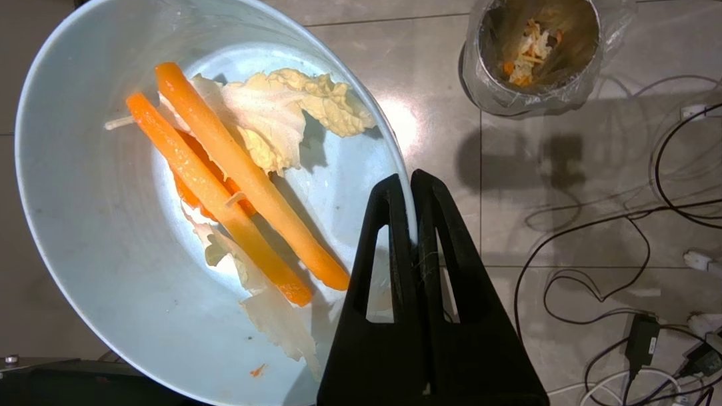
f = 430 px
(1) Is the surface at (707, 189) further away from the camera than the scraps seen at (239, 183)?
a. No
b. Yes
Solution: b. Yes
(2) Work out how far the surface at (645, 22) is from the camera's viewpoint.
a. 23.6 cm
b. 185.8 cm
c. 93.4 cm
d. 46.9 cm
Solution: c. 93.4 cm
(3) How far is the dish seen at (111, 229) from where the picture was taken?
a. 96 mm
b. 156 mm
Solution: b. 156 mm
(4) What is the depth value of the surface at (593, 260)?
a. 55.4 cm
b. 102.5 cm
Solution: b. 102.5 cm
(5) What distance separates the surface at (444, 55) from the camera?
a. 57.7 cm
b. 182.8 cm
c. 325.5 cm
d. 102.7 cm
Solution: d. 102.7 cm
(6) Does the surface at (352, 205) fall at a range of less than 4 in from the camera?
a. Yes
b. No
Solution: b. No
